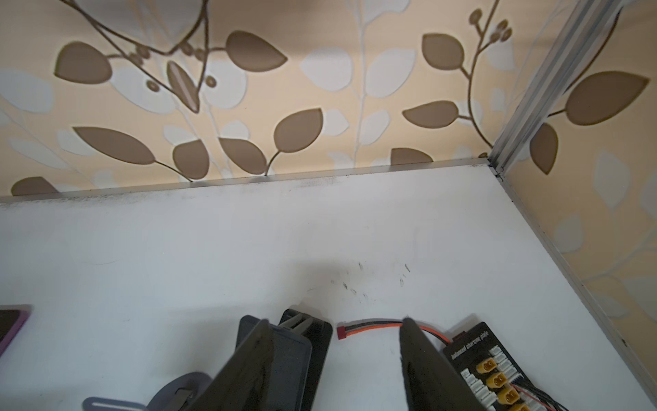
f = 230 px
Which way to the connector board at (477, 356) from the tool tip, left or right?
For the connector board at (477, 356), it's right.

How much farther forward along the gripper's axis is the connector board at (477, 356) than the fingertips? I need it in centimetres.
10.3cm ahead.

